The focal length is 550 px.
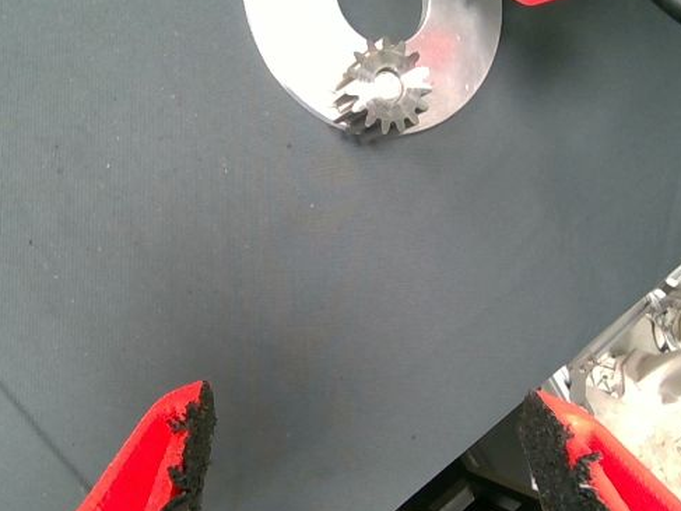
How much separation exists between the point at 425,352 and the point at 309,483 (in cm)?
9.1

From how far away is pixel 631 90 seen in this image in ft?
1.112

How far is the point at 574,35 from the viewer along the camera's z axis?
1.054ft

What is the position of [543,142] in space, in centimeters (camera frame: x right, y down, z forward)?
(11.5, -6.4, 31.6)

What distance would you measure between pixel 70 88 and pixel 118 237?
6.5 cm

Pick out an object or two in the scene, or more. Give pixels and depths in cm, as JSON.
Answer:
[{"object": "plate", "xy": [295, 18], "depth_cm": 25.5}]

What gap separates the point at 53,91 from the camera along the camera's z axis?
0.224 meters

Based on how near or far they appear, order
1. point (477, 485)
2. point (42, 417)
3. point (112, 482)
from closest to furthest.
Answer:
point (112, 482), point (42, 417), point (477, 485)

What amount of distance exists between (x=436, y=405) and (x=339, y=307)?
0.264 feet

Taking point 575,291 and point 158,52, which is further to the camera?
point 575,291

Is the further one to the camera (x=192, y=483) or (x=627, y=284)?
(x=627, y=284)

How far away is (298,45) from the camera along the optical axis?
256 mm

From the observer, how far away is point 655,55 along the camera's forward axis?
0.345 metres

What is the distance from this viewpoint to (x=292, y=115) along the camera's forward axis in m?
0.262

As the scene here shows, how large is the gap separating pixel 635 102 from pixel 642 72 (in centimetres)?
2.0

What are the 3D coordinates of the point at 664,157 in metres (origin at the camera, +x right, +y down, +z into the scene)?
(0.204, -0.061, 0.351)

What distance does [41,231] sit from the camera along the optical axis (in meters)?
0.223

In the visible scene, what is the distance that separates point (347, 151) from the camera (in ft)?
0.895
